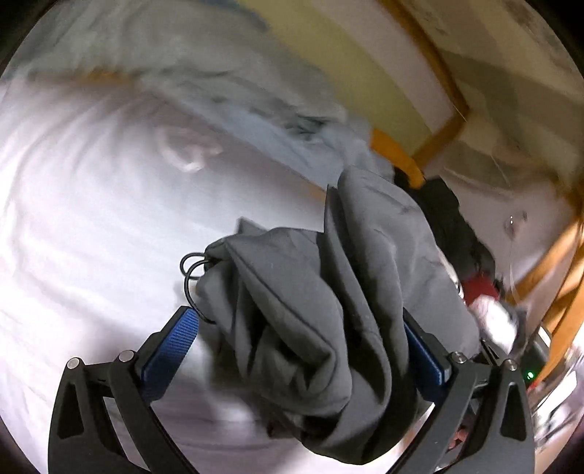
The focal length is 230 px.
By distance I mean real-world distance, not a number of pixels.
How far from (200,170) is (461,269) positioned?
0.869m

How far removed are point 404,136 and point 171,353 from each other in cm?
146.2

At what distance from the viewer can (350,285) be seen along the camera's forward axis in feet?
0.286

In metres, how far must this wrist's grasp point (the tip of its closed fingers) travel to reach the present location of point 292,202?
0.273

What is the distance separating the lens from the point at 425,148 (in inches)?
46.33

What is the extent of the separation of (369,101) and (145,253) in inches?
47.64

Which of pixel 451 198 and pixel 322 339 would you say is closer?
pixel 322 339

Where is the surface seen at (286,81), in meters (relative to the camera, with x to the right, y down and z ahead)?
(-0.012, -0.488, 0.546)

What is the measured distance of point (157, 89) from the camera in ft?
1.112

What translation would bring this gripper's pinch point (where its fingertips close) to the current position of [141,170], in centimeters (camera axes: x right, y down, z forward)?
(-16.4, -11.5, 6.7)

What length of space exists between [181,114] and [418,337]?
466 millimetres

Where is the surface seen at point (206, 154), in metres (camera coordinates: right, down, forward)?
(-0.128, -0.136, 0.307)

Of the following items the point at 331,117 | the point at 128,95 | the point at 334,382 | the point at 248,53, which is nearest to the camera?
the point at 334,382

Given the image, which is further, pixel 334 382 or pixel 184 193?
pixel 184 193

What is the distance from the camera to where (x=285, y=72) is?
54.7 cm

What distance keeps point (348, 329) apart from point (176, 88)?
545 millimetres

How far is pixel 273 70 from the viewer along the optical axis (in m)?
0.500

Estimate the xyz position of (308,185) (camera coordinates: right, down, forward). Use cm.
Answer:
(4.1, -13.4, 50.7)

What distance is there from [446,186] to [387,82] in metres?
0.645

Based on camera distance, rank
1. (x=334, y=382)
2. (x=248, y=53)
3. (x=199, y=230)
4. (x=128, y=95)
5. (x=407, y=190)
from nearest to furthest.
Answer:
(x=334, y=382) → (x=199, y=230) → (x=128, y=95) → (x=248, y=53) → (x=407, y=190)

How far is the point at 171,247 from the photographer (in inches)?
7.02

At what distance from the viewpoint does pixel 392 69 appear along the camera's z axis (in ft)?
2.652

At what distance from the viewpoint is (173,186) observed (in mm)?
221

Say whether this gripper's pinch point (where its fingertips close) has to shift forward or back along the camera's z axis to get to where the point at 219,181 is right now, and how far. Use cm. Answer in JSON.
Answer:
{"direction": "forward", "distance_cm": 15.5}

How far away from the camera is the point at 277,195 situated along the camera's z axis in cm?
36.4

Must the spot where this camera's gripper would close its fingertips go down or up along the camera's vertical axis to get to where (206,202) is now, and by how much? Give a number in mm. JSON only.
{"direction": "up", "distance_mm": 82}
